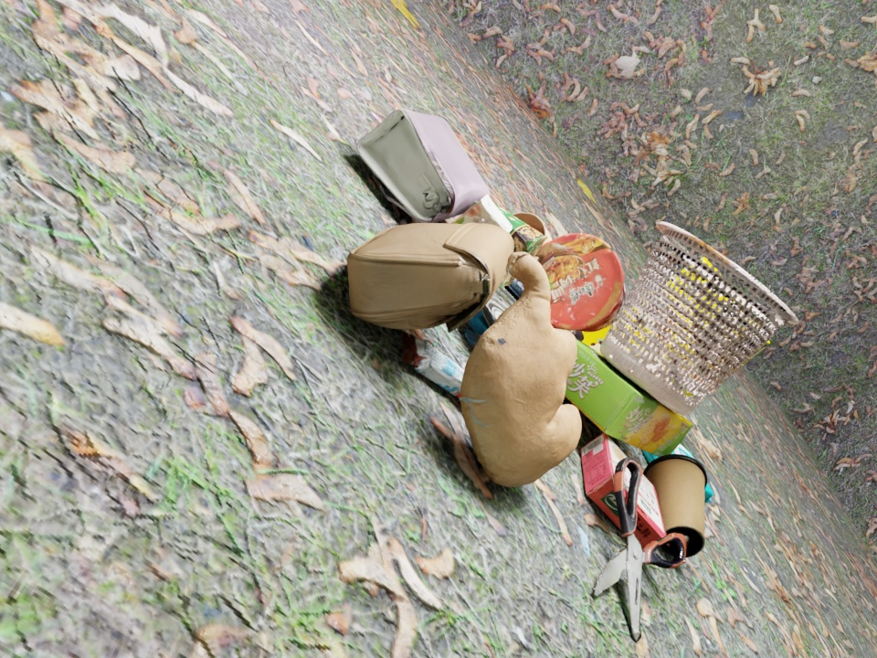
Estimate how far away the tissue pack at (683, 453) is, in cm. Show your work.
Opposite edges: (642, 451), (712, 499)
Physical size across the line of sight ≈ 13.7 cm
Apparent size = √((712 − 642)² + (499 − 451)²) = 85 px
Focal length ≈ 840 px
Distance from the camera = focal length × physical size ÷ apparent size = 840 × 13.7 ÷ 85 = 135.4 cm
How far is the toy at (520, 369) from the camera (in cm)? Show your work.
Opposite edges: (513, 252), (526, 483)
Physical size across the line of sight ≈ 22.0 cm
Apparent size = √((526 − 513)² + (483 − 252)²) = 231 px
Distance from the camera = focal length × physical size ÷ apparent size = 840 × 22.0 ÷ 231 = 80.0 cm
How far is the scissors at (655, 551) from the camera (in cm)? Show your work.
Opposite edges: (623, 458), (637, 640)
Physical size across the line of sight ≈ 20.4 cm
Apparent size = √((637 − 623)² + (640 − 458)²) = 183 px
Distance from the camera = focal length × physical size ÷ apparent size = 840 × 20.4 ÷ 183 = 93.6 cm
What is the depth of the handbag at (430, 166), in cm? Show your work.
Opposite edges: (387, 116), (462, 213)
Physical size across the line of sight ≈ 16.7 cm
Apparent size = √((462 − 387)² + (213 − 116)²) = 123 px
Distance from the camera = focal length × physical size ÷ apparent size = 840 × 16.7 ÷ 123 = 114.0 cm
